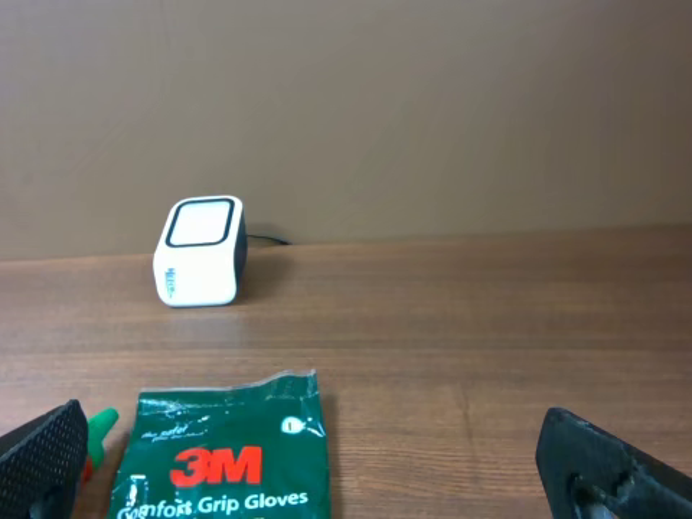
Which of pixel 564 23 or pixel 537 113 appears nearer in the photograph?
pixel 564 23

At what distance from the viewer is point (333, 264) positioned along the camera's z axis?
0.580 meters

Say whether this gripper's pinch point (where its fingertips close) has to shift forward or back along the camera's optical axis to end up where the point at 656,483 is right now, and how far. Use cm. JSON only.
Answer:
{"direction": "back", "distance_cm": 2.7}

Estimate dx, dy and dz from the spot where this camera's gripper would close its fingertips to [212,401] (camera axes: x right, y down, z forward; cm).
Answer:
(-9.3, 7.1, 24.8)

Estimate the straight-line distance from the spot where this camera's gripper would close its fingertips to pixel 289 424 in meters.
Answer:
0.246

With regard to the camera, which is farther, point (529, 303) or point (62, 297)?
point (62, 297)

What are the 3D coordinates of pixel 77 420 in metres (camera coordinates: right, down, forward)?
(-0.053, 0.032, 0.089)

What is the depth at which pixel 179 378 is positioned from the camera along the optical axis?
398 millimetres

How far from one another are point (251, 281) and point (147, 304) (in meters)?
0.121

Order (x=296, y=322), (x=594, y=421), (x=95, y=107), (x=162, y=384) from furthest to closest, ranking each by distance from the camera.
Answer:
1. (x=95, y=107)
2. (x=296, y=322)
3. (x=162, y=384)
4. (x=594, y=421)

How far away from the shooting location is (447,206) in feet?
2.031

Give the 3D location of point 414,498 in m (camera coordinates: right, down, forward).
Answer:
(0.041, 0.144, 0.286)

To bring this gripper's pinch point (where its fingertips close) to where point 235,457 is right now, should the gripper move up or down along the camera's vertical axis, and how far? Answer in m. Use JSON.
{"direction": "down", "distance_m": 0.094}

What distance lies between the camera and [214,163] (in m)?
0.596

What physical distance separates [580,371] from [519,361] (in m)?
0.044

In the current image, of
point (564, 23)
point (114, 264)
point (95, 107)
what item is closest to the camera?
point (564, 23)

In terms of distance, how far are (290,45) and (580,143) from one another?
14.35 inches

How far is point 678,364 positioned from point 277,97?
0.476m

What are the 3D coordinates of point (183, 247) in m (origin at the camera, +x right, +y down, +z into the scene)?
(-0.177, -0.013, 0.500)

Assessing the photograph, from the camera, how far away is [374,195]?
61.3 centimetres

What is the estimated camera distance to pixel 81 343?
45.6cm

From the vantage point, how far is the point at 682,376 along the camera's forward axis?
370 millimetres

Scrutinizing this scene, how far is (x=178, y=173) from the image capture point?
0.603 m

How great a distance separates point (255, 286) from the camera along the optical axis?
21.46 inches

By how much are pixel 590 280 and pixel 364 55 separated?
35.0 centimetres

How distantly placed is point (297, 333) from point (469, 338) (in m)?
0.159
